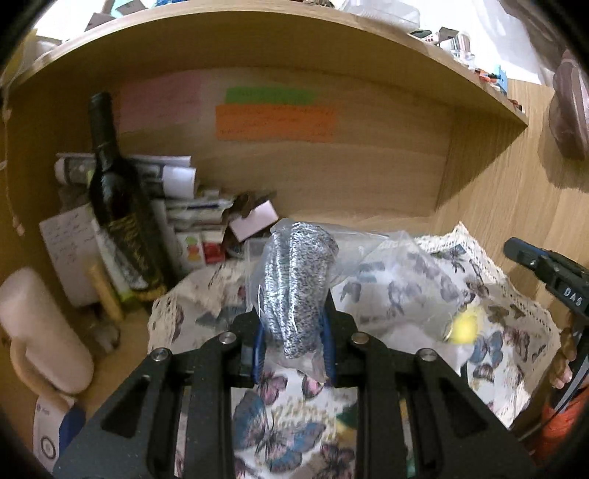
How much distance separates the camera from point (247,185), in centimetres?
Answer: 39.0 cm
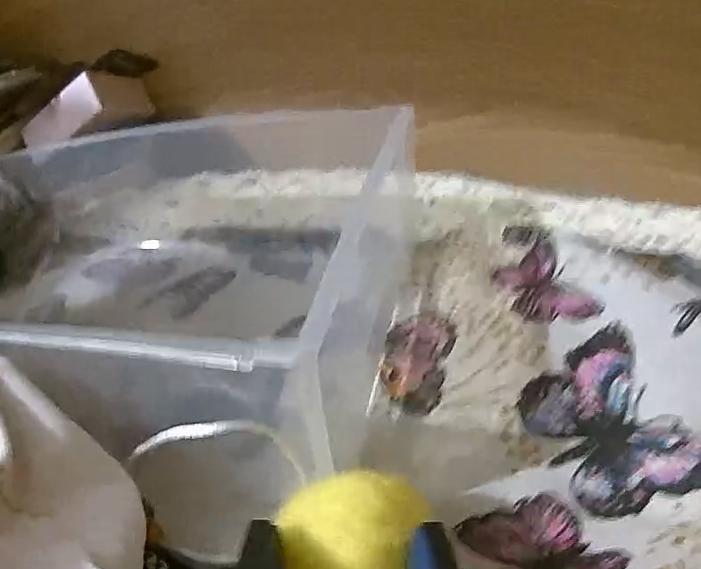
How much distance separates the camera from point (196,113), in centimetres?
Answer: 39.9 cm
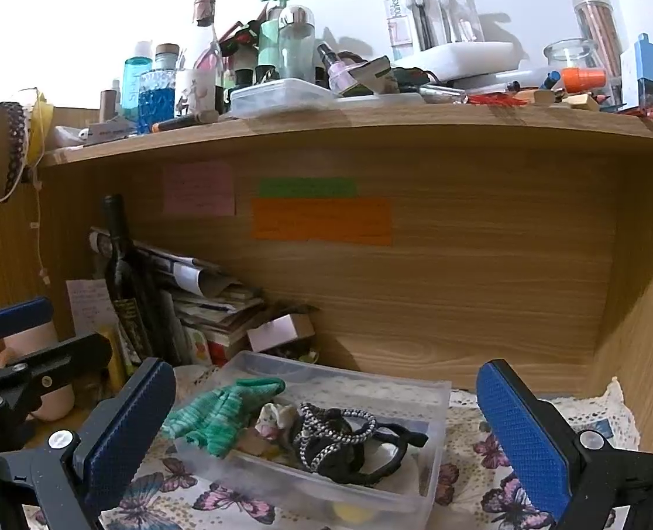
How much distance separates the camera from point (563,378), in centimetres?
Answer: 43.5 cm
